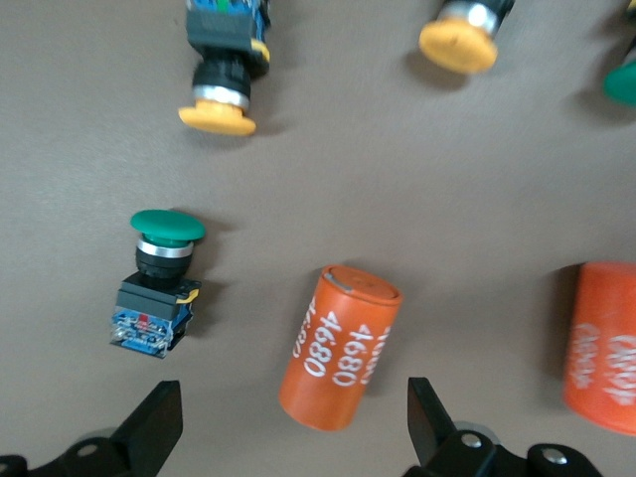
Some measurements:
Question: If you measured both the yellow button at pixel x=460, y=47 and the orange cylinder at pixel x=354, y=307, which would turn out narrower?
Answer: The yellow button

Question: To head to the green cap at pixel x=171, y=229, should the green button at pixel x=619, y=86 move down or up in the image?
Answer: Down

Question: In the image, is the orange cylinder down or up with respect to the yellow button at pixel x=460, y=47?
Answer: Down

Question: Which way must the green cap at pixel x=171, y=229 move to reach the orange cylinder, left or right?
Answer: Right

